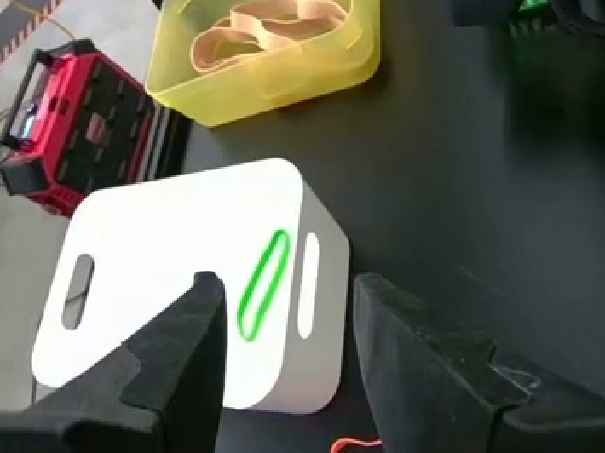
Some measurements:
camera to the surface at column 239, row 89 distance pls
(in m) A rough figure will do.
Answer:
about 0.42m
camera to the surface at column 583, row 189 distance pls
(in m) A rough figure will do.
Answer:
about 0.31m
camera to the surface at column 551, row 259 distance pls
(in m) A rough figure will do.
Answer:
about 0.31m
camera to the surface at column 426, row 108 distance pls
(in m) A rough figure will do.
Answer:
about 0.38m
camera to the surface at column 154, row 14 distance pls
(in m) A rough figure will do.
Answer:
about 2.20m
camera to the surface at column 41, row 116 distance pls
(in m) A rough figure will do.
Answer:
about 1.56m
